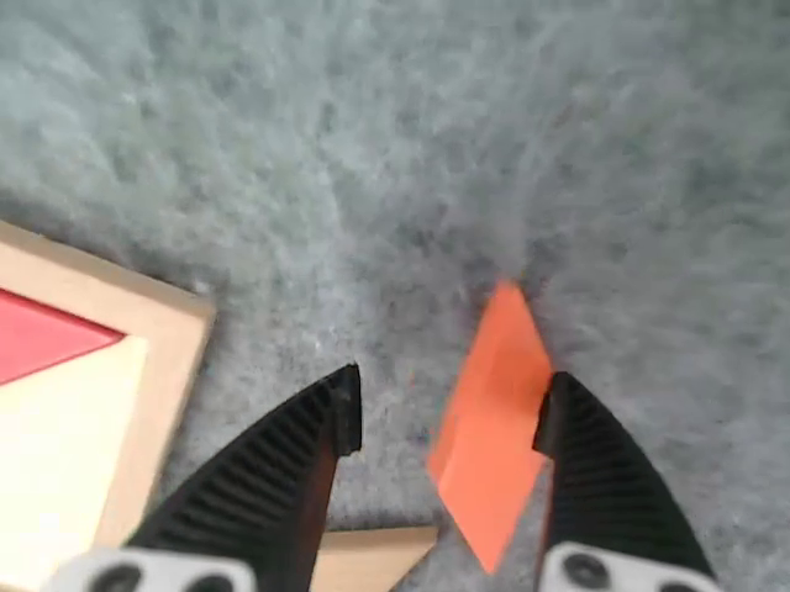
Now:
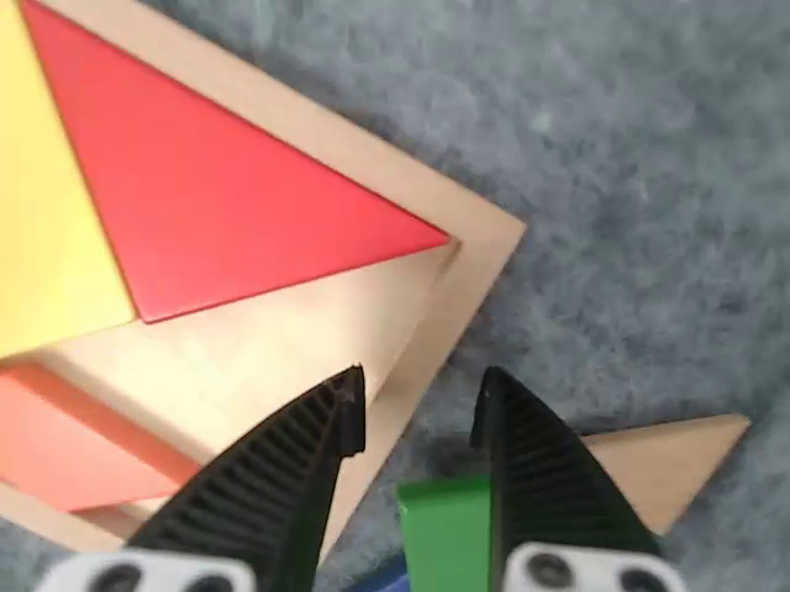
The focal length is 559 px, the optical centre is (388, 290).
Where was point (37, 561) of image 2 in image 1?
out of view
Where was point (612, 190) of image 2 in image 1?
[292, 341]
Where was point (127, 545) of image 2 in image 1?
on the gripper
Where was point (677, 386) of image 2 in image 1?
[371, 499]
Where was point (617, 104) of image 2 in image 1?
[285, 269]
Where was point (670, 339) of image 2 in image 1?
[361, 463]
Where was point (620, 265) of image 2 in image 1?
hidden
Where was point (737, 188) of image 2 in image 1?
[406, 345]
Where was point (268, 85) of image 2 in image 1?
out of view
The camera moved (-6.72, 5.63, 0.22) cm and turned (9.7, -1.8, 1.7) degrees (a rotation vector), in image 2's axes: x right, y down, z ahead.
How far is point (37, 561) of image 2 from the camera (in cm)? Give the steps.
In image 1: out of view, so can't triangulate
Estimated depth ≈ 15.9 cm
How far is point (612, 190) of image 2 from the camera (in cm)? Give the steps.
In image 1: (292, 341)
Lens distortion: small
Without the rotation = (292, 341) rotated by (-9.7, 1.8, -1.7) degrees = (310, 441)
Parallax in x = 310 - 612 = -302 px
Pixels from centre = 310 - 388 = -78 px
Depth = (focal length * move right - pixels from centre * move ahead) / parallax = (559 * (-6.72) - (-78) * 0.22) / (-302) = (-3756.48 - (-17.16)) / (-302) = -3739.32 / (-302) = 12.4 cm
